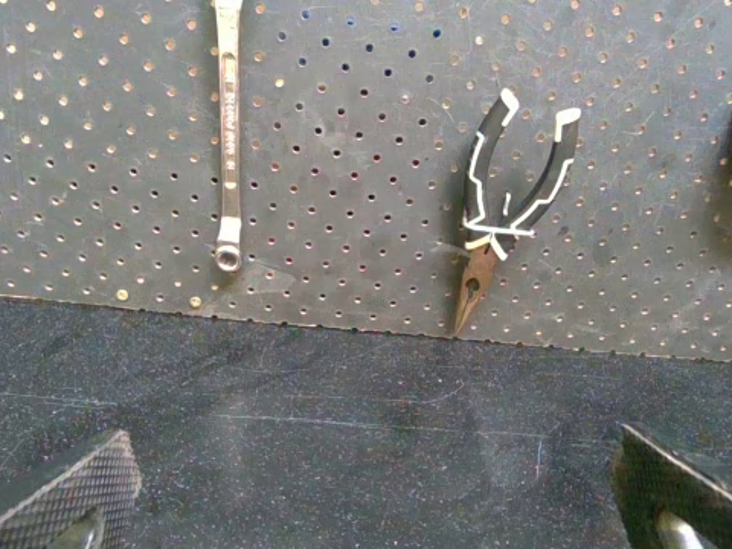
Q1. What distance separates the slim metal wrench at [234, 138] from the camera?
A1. 31 centimetres from the camera.

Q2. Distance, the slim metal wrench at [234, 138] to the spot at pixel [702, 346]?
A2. About 39 centimetres, straight-line.

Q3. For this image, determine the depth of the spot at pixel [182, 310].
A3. Its depth is about 37 centimetres.

